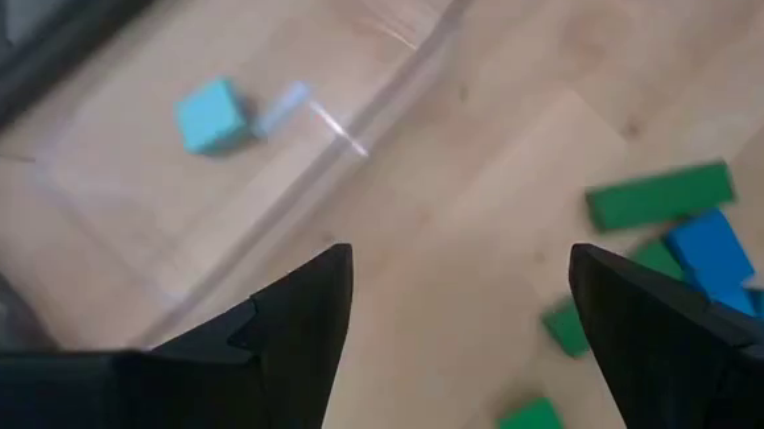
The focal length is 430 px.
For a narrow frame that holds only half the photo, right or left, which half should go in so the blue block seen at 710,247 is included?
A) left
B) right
B
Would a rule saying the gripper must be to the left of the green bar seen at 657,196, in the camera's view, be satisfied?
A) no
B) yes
B
